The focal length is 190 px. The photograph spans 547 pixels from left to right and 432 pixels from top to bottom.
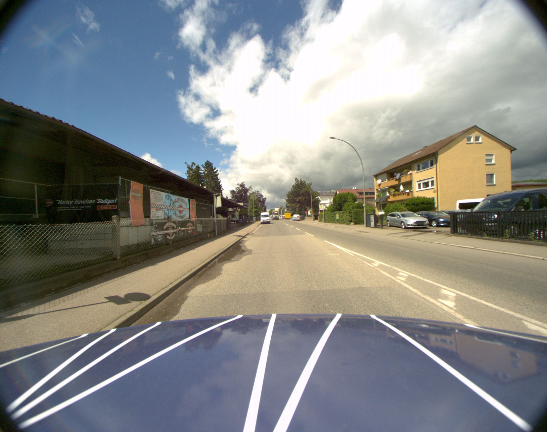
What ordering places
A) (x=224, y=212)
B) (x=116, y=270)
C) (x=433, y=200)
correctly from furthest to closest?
1. (x=224, y=212)
2. (x=433, y=200)
3. (x=116, y=270)

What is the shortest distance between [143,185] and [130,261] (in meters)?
11.0

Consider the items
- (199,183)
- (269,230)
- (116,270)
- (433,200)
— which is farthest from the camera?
(199,183)

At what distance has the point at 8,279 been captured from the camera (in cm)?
464

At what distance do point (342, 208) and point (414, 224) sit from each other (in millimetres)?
12942

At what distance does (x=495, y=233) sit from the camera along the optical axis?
9.21 meters

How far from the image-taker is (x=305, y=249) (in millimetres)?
9379

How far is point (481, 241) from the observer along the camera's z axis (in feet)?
31.1

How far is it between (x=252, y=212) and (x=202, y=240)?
5135 cm

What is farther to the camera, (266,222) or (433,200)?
(266,222)

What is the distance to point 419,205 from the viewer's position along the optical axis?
25.3 meters

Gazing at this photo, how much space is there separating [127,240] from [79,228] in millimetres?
1458

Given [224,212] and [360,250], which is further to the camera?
[224,212]

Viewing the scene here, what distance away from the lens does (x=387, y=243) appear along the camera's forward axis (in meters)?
10.6

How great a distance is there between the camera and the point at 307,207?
55784 mm

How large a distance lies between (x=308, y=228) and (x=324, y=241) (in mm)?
10623

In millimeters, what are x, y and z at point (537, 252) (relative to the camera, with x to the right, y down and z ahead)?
(9779, 1273, 7152)

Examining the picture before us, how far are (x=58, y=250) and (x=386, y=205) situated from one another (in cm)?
4451

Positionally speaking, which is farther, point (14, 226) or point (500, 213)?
point (500, 213)

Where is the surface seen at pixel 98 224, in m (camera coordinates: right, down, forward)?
(-6.20, 0.23, 6.77)

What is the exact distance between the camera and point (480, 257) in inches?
279

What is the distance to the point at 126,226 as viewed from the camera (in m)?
7.38

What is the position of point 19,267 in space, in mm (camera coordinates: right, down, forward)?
(-7610, 1466, 5730)
